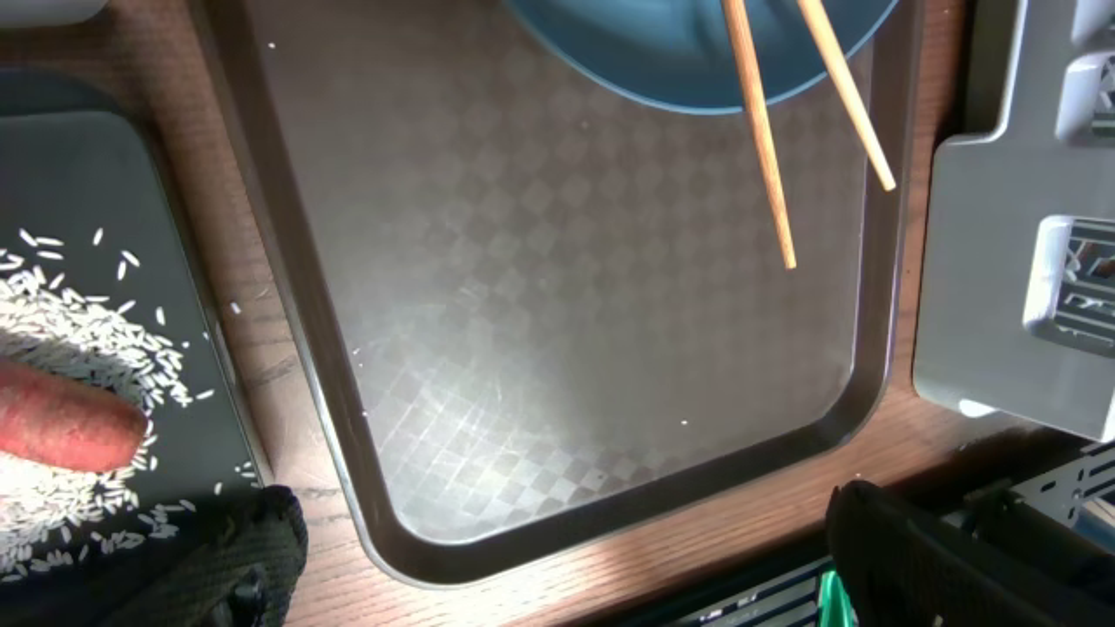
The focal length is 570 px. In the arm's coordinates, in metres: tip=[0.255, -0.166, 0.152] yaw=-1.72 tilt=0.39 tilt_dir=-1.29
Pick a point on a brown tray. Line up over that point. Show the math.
Brown tray: pixel (579, 359)
Where the gripper would land: (427, 289)
Offset right in the image ~ 0.069 m
Offset up in the image ~ -0.040 m
Image right, in the arm's axes = (cos(yaw), sin(yaw)) = (cos(-1.72), sin(-1.72)) = (-0.149, -0.989)
Image up, in the arm's axes = (-sin(yaw), cos(yaw)) = (0.989, -0.149)
Move = offset right * image right + offset up * image up = 0.069 * (-0.149, -0.989) + (-0.040) * (0.989, -0.149) = (-0.050, -0.062) m
Goal = tip + move = (0.255, -0.166) + (-0.050, -0.062) = (0.205, -0.228) m
Length of the move = sqrt((-0.050)**2 + (-0.062)**2) = 0.080 m
Lined up already (within 0.02 m)? 0.080 >= 0.02, so no
